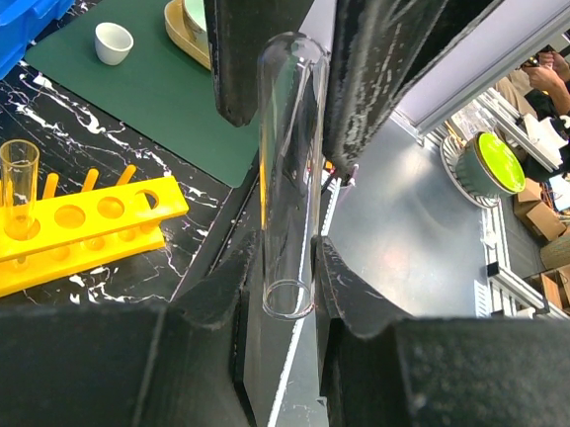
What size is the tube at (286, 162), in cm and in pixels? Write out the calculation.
Actual size: about 9.8 cm
Opposite edges: (277, 318), (295, 34)
Size in pixels = sqrt((295 - 277)^2 + (318 - 34)^2) = 285 px
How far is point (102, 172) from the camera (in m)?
0.431
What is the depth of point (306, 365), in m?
0.453
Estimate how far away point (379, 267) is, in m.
0.607
